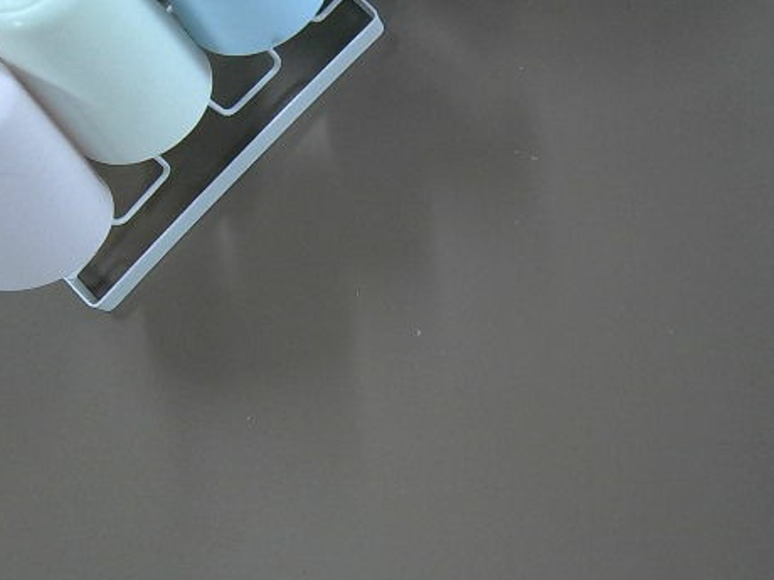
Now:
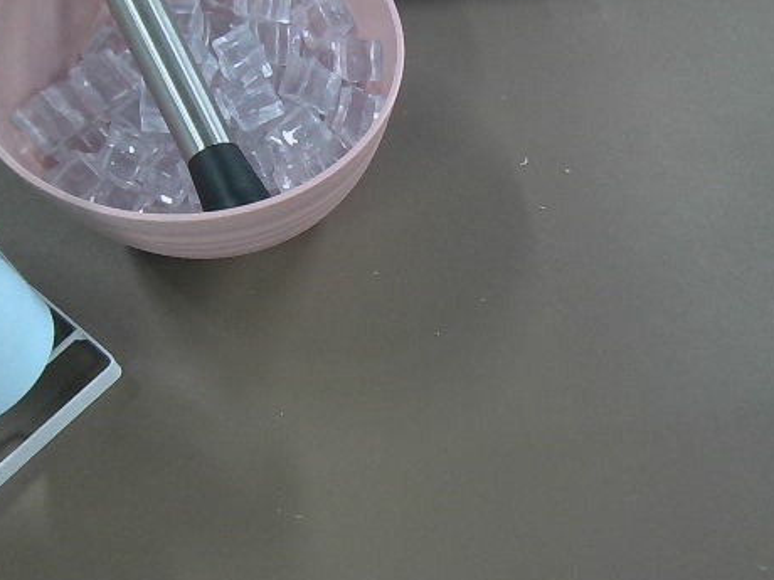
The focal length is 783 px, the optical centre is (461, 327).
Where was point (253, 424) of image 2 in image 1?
[496, 77]
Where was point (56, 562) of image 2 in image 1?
[337, 184]
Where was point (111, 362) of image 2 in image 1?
[375, 17]
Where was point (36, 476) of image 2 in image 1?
[319, 116]
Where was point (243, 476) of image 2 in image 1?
[486, 122]
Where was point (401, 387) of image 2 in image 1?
[636, 44]
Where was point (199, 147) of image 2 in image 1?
out of view
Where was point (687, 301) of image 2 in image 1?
out of view
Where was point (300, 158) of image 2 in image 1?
out of view
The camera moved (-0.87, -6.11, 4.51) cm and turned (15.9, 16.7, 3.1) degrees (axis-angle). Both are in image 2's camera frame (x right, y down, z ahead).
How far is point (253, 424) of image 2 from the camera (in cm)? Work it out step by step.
In image 1: (496, 77)
Lens distortion: small
Corrected for the turn = (496, 77) rotated by (-15.9, -16.7, -3.1) degrees = (259, 304)
Disparity in y = 304 − 424 = -120 px
Pixels from centre = 304 − 327 = -23 px
Depth = (focal length × move down − pixels from centre × move ahead) / disparity = (783 × (-6.11) − (-23) × 4.51) / (-120) = (-4784.13 − (-103.73)) / (-120) = -4680.4 / (-120) = 39.0 cm
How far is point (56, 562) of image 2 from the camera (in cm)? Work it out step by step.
In image 1: (337, 184)
Lens distortion: small
Corrected for the turn = (337, 184) rotated by (-15.9, -16.7, -3.1) degrees = (83, 416)
Disparity in y = 416 − 562 = -146 px
Pixels from centre = 416 − 327 = 89 px
Depth = (focal length × move down − pixels from centre × move ahead) / disparity = (783 × (-6.11) − 89 × 4.51) / (-146) = (-4784.13 − 401.39) / (-146) = -5185.52 / (-146) = 35.5 cm
